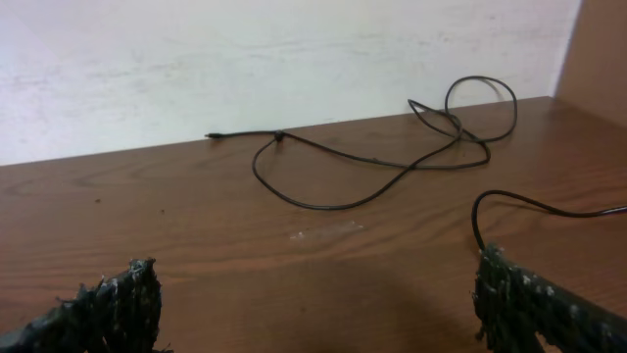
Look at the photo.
What distance is point (175, 37) from the camera at?
A. 52 cm
B. 26 cm
C. 104 cm
Answer: A.
What's the z-distance of point (169, 313) from the camera?
A. 18 cm
B. 29 cm
Answer: B.
between point (468, 138) and point (79, 165) which is further from camera
A. point (79, 165)
B. point (468, 138)
Answer: A.
Let me know the depth of point (568, 38).
A. 57 cm
B. 126 cm
Answer: A.
Distance from camera to point (179, 284): does it exceed 13 cm?
A. Yes
B. No
Answer: A.
Camera-to-point (466, 159) range?
A. 44 cm
B. 29 cm
Answer: A.
Calculate the distance from point (568, 38) to point (468, 138).
A. 31 cm
B. 67 cm
Answer: A.
What's the length of the vector from point (175, 37) to point (179, 284)?
A. 26 cm
B. 40 cm
Answer: B.
